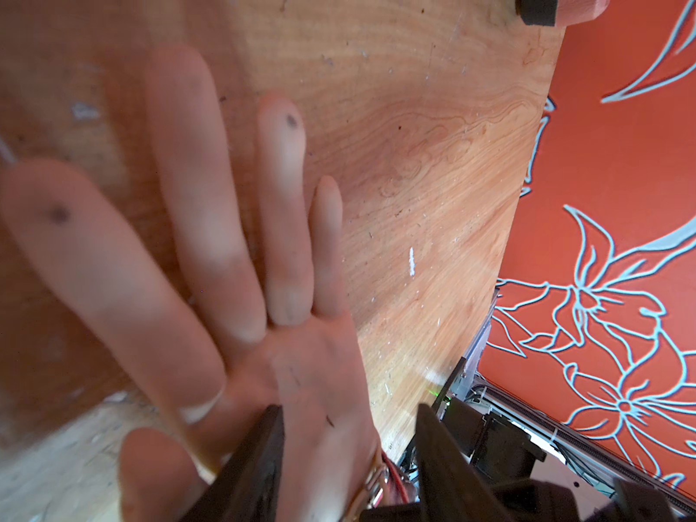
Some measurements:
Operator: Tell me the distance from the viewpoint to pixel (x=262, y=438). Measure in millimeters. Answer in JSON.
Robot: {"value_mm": 80}
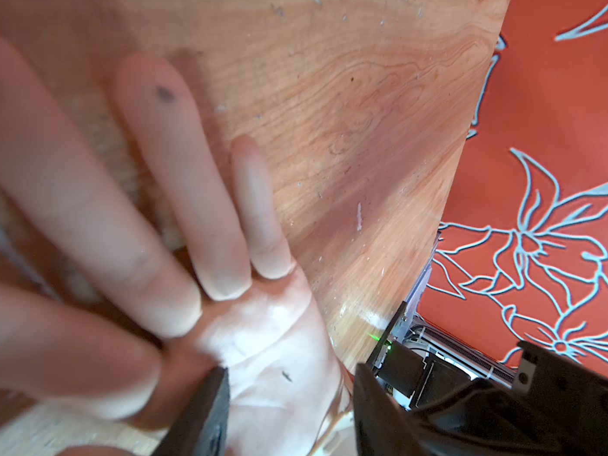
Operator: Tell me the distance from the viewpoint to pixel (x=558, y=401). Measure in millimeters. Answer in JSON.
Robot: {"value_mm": 175}
